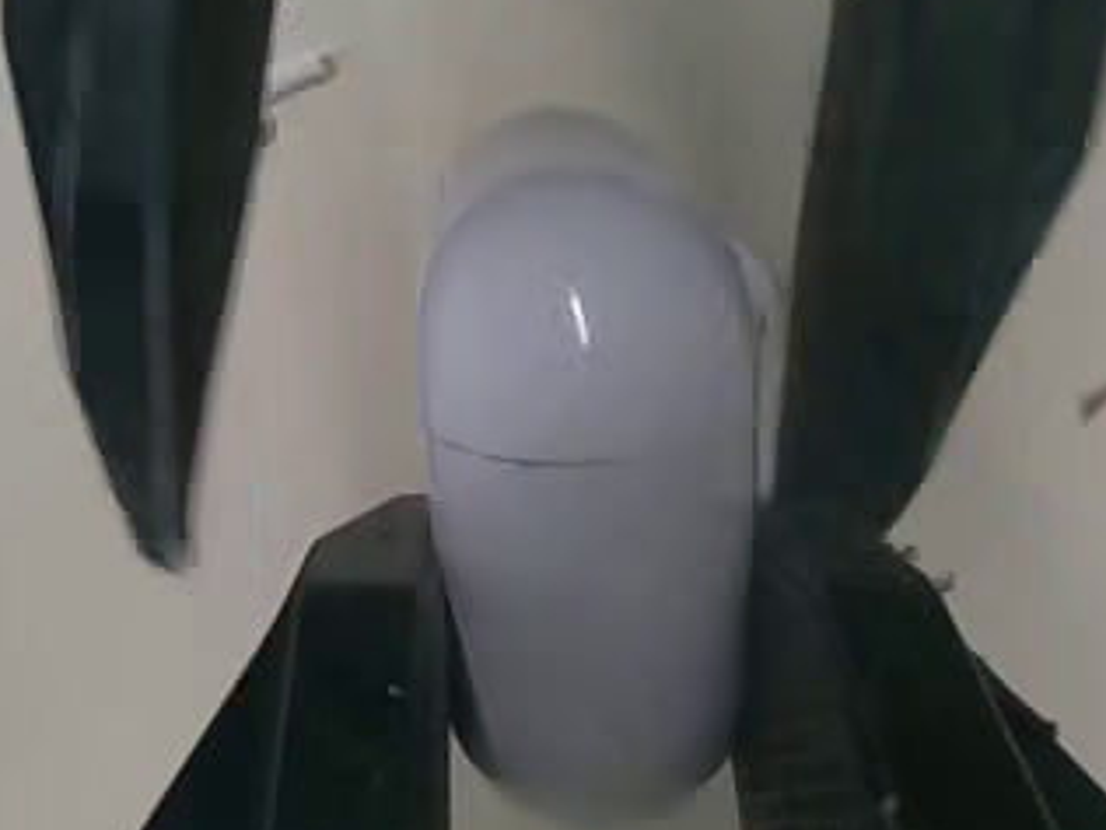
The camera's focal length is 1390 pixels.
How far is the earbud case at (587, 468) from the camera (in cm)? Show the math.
Real size ≈ 1.9 cm
Edge pixels: (430, 454), (757, 485)
Apparent size = √((757 − 430)² + (485 − 454)²) = 328 px
Distance from the camera = focal length × real size / apparent size = 1390 × 1.9 / 328 = 8.1 cm
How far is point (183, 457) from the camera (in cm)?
9.3
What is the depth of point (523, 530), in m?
0.077
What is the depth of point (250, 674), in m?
0.075
